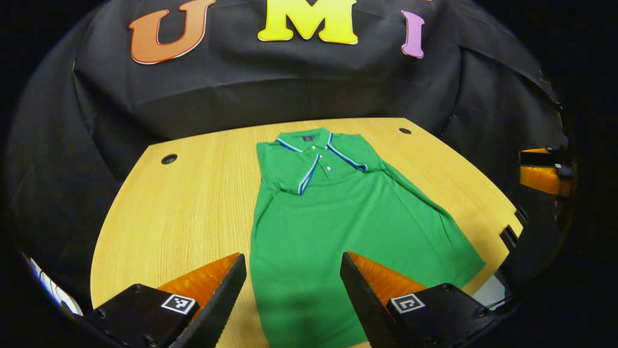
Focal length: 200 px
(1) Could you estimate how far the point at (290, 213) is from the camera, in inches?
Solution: 12.5 in
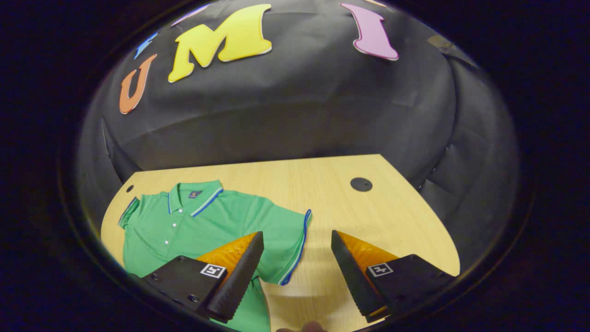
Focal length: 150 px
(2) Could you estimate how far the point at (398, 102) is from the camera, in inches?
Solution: 12.7 in
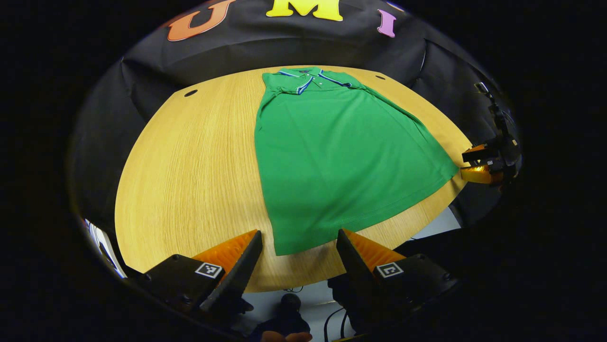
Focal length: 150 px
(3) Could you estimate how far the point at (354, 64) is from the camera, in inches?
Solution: 21.7 in
